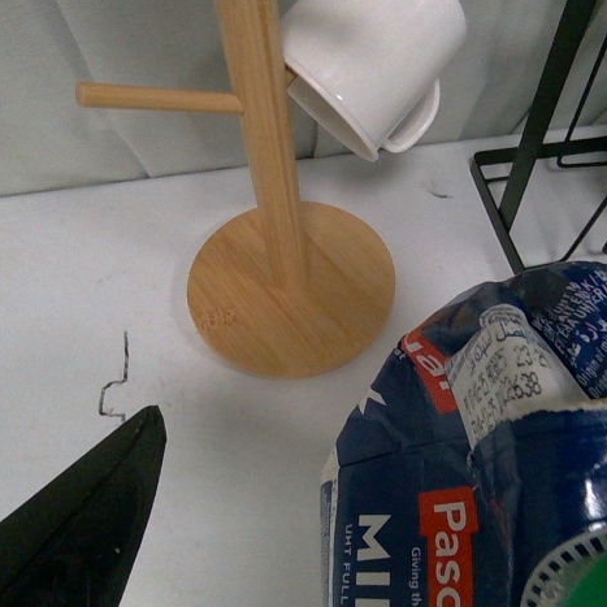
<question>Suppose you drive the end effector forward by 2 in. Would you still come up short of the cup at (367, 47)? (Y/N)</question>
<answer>Y.</answer>
